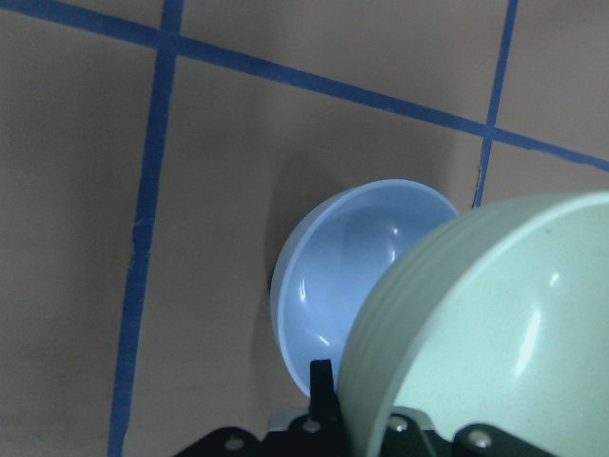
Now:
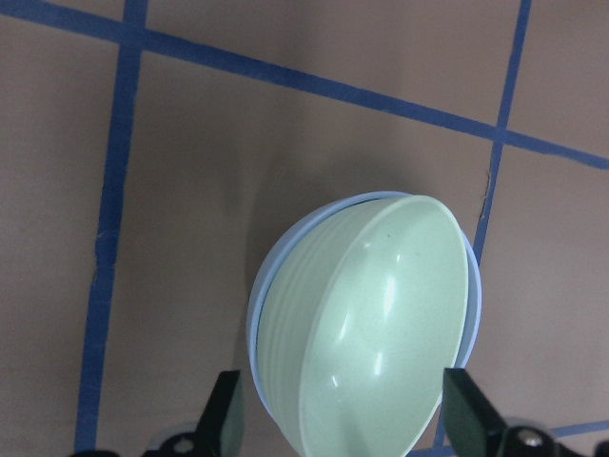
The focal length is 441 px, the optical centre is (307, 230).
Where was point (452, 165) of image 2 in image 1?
[447, 159]
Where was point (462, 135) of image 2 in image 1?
[456, 132]
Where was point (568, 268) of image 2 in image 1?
hidden
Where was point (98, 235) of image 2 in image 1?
[136, 223]
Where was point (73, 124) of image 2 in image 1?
[115, 121]
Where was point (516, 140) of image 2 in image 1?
[503, 137]
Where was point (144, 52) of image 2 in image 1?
[178, 57]
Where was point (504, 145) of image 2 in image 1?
[493, 141]
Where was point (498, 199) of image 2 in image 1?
[487, 191]
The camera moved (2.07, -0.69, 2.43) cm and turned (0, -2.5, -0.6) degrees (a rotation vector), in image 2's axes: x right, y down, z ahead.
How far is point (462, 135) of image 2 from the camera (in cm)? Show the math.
In image 1: (456, 132)
Lens distortion: small
Corrected for the turn = (456, 132) rotated by (0, 2.5, 0.6) degrees = (479, 132)
Parallax in x = 479 − 462 = 17 px
Pixels from centre = 479 − 307 = 172 px
Depth = (focal length × move right − pixels from centre × move ahead) / parallax = (441 × 2.07 − 172 × 2.43) / 17 = (912.87 − 417.96) / 17 = 494.91 / 17 = 29.1 cm
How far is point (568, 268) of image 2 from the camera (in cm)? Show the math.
In image 1: hidden, so can't triangulate
Depth by eye ≈ 36.3 cm
